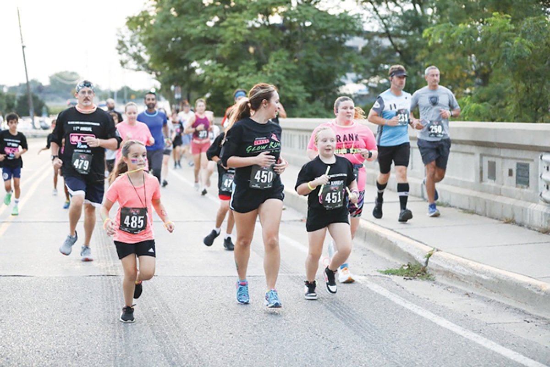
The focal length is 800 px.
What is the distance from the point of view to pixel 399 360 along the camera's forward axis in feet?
17.3

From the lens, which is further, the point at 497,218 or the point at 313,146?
the point at 497,218

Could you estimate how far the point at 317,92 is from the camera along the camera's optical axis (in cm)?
3550

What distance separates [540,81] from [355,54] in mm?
19966

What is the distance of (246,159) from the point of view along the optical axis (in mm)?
6512

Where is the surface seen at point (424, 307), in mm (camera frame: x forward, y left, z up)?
(6836, -1279, -1059)

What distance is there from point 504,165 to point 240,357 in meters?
6.55

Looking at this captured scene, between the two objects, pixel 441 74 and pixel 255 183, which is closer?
pixel 255 183

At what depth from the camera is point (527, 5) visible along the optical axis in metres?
18.4

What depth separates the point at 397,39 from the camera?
35.2 meters

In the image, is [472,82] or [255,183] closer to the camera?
[255,183]

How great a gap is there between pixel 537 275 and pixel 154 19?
3085cm

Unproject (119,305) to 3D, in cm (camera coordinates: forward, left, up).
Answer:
(690, 135, -105)

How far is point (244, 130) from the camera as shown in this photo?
659cm

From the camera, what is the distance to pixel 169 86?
41250 millimetres

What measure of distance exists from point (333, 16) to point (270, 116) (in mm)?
27421

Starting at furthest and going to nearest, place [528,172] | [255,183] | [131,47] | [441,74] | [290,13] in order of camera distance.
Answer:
[131,47], [290,13], [441,74], [528,172], [255,183]

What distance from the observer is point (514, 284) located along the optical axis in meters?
7.05

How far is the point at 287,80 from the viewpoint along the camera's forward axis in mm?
32750

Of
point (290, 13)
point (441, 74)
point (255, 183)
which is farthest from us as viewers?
point (290, 13)

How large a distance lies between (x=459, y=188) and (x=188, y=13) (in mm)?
25571

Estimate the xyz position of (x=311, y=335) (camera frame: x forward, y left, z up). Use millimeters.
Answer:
(5906, -273, -1126)

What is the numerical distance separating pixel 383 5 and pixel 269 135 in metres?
29.2
